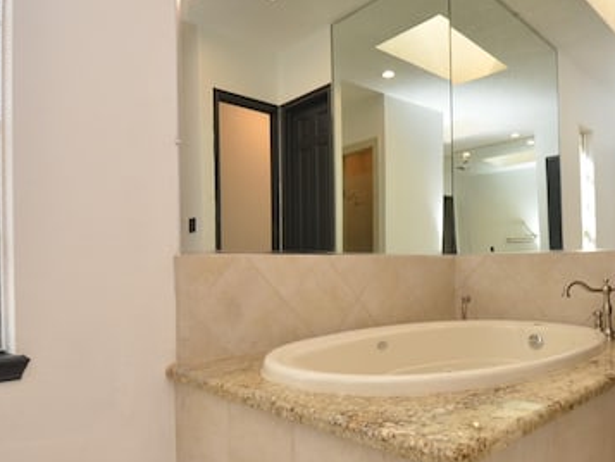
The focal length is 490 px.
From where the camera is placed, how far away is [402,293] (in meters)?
2.67

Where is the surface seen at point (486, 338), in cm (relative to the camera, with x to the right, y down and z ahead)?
(96, 58, 252)

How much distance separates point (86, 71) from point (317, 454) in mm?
1436

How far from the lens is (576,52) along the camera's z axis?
2.65 meters

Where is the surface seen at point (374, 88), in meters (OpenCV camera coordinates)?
(0.39, -0.80, 2.89)

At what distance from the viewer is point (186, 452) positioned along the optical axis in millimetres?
1749

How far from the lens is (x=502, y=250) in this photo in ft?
9.32

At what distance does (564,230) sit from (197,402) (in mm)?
2068

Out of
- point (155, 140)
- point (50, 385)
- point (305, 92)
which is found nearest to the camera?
point (50, 385)

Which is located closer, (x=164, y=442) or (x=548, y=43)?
(x=164, y=442)

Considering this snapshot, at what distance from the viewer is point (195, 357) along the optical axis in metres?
1.87

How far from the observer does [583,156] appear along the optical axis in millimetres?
2601

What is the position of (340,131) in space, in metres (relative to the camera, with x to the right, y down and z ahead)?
(0.18, -0.51, 2.64)

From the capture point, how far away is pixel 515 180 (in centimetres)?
287

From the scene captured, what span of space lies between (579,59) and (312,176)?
1.57m

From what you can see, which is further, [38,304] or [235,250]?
[235,250]

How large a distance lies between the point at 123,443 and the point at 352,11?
2.38 meters

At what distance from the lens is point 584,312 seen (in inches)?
94.1

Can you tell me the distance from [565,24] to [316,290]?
2.00 metres

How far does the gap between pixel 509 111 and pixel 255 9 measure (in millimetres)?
1564

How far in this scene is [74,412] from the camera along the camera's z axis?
163 centimetres

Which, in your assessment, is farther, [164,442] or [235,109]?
[235,109]

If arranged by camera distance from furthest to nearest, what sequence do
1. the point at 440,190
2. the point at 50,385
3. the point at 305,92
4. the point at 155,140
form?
1. the point at 440,190
2. the point at 305,92
3. the point at 155,140
4. the point at 50,385
